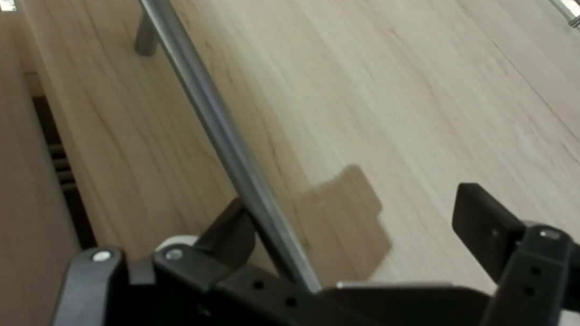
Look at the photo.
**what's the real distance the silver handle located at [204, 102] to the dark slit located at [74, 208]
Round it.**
about 3 in

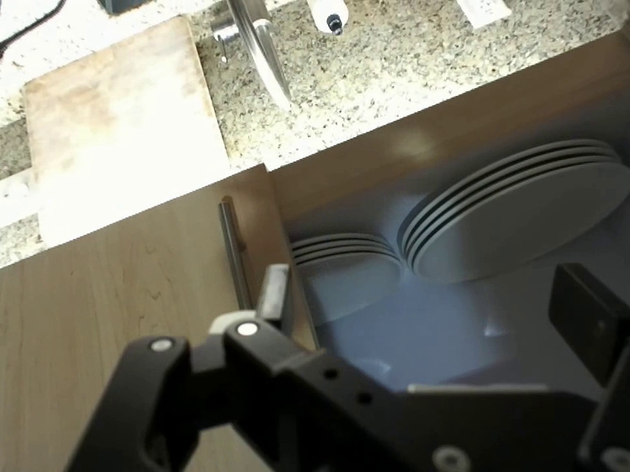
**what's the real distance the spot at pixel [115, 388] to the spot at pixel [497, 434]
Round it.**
about 3 in

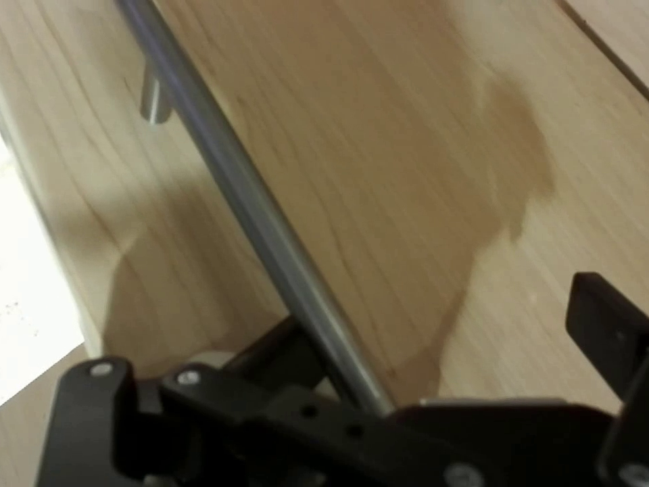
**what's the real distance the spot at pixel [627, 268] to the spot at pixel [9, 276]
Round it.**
about 43 in

